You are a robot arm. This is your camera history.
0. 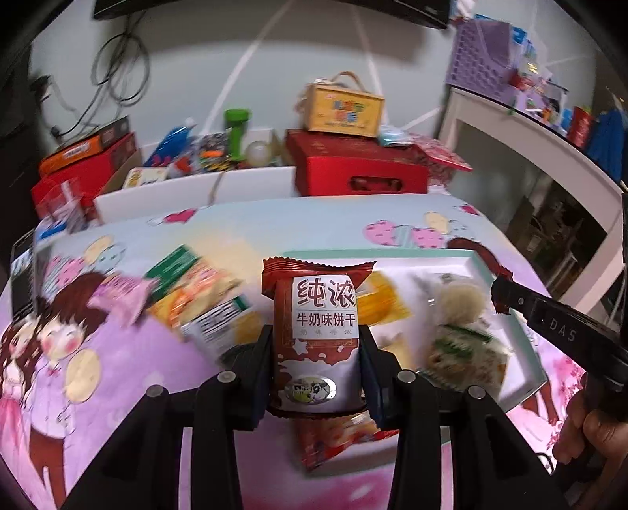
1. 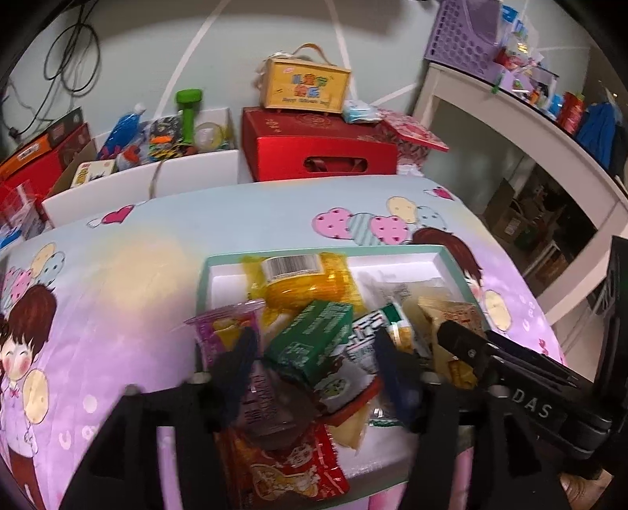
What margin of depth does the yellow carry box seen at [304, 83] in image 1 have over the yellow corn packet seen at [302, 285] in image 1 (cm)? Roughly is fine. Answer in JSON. {"estimate_cm": 28}
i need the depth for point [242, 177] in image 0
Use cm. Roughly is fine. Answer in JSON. {"estimate_cm": 41}
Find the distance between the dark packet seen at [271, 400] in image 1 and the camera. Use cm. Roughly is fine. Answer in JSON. {"estimate_cm": 14}
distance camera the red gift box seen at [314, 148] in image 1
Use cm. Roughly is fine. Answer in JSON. {"estimate_cm": 44}
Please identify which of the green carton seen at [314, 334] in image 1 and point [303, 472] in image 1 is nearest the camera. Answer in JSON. {"estimate": "point [303, 472] in image 1"}
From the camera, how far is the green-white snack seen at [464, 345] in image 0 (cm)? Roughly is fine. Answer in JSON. {"estimate_cm": 20}
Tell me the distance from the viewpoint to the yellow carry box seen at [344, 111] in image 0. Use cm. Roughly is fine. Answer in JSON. {"estimate_cm": 57}
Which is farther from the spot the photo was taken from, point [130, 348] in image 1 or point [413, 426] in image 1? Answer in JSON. {"estimate": "point [130, 348] in image 1"}
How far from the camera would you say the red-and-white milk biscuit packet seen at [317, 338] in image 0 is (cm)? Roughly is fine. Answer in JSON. {"estimate_cm": 10}
